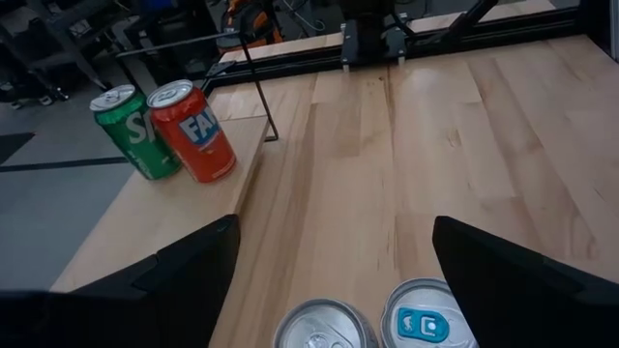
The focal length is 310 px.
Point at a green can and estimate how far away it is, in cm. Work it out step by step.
Position in the image: (132, 132)
Endpoints: (111, 89), (157, 179)
Apparent size = √((157 - 111)² + (179 - 89)²) = 101 px
True size ≈ 12.5 cm
Distance = focal length · true size / apparent size = 310 · 12.5 / 101 = 38.4 cm
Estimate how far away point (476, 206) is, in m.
0.36
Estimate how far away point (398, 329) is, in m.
0.16
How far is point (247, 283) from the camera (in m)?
0.35
